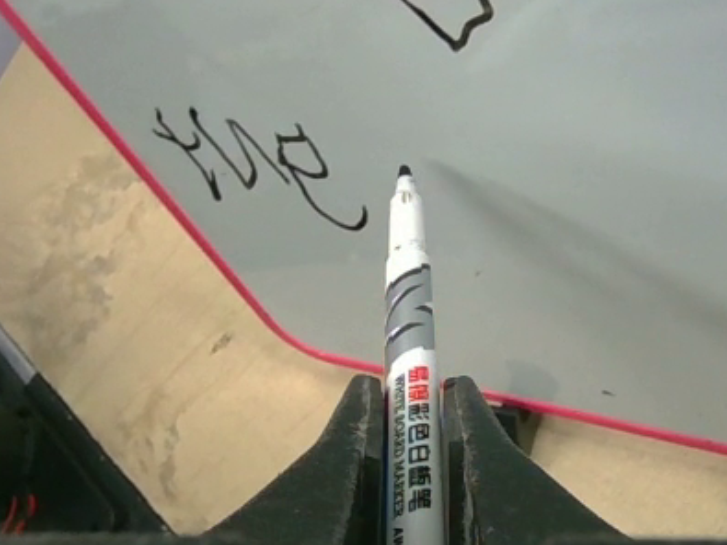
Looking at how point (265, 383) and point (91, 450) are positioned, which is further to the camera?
point (91, 450)

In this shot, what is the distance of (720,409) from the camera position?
0.247 metres

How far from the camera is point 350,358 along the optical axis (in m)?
0.352

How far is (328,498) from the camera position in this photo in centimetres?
8.8

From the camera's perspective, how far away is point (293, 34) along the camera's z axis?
0.659 ft

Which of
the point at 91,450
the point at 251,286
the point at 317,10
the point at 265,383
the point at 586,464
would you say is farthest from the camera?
the point at 91,450

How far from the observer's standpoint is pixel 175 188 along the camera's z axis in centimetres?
29.4

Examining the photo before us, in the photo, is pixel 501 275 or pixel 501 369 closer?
pixel 501 275

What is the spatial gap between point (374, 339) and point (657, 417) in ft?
0.378

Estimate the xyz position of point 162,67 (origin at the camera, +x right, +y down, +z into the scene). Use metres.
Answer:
(-0.057, -0.059, 0.239)

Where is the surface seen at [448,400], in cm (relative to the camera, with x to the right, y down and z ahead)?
(1.4, 2.1, 12.8)

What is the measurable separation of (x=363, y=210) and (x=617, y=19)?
4.48 inches

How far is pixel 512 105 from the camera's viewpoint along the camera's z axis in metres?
0.186

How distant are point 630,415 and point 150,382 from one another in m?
0.277

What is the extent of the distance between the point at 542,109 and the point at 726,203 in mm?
47

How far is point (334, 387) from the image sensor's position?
38.7 centimetres

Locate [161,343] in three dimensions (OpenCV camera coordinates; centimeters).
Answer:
(-11.3, 4.0, 45.9)

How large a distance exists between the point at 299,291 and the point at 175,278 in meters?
0.170

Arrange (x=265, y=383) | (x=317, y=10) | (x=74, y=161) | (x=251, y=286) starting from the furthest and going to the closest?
(x=74, y=161), (x=265, y=383), (x=251, y=286), (x=317, y=10)

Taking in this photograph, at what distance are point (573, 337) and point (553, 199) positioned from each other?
0.067 m

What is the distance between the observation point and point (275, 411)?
402 mm

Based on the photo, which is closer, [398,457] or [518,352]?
[398,457]

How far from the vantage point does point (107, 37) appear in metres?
0.238
